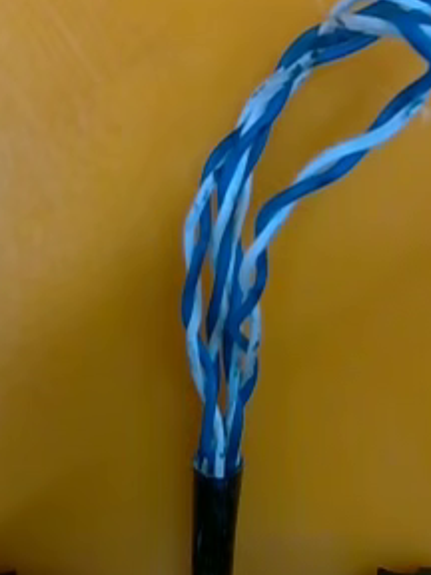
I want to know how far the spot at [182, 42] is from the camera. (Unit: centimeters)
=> 7.9 cm, roughly.
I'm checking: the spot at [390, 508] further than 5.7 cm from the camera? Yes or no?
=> yes
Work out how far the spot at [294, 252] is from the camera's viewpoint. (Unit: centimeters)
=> 8.8 cm, roughly.
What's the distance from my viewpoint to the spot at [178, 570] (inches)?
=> Somewhere near 4.1 in.
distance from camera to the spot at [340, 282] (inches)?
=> Maybe 3.5 in.
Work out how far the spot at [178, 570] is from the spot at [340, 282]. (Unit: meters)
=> Roughly 0.044 m.
